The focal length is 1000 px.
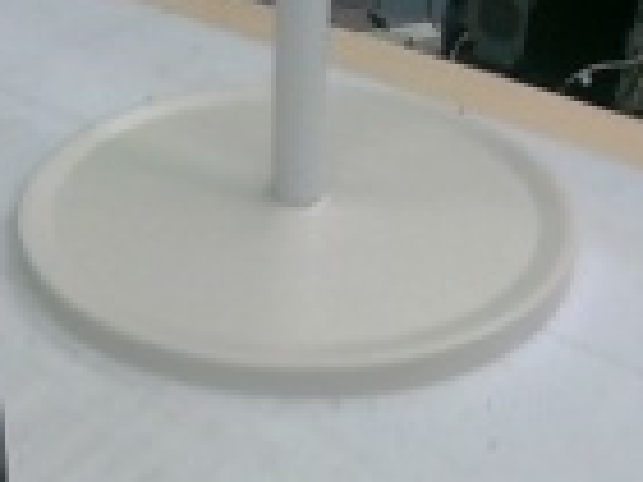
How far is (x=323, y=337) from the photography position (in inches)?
12.14

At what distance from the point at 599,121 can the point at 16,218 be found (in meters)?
0.29

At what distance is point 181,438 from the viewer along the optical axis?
283 millimetres

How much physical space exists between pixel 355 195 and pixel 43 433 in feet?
0.52

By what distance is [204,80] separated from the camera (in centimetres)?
50.0

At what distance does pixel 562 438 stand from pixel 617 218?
0.443ft

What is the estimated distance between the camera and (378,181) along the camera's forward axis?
394 mm

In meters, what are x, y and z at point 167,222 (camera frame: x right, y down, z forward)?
(-0.057, -0.006, 0.361)

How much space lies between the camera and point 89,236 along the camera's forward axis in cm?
35.1

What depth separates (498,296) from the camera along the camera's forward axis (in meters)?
0.33

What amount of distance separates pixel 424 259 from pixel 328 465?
3.81 inches

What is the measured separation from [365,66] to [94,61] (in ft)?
0.48

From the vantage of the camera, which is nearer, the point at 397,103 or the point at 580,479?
the point at 580,479

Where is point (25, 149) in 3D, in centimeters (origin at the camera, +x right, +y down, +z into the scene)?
(-12.9, -4.0, 42.9)

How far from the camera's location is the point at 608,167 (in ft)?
1.43

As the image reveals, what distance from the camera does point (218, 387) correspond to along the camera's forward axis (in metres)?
0.30

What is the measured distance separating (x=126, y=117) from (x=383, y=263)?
6.04 inches

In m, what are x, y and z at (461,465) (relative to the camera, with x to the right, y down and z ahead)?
(0.039, 0.063, 0.281)

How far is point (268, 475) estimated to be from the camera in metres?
0.27
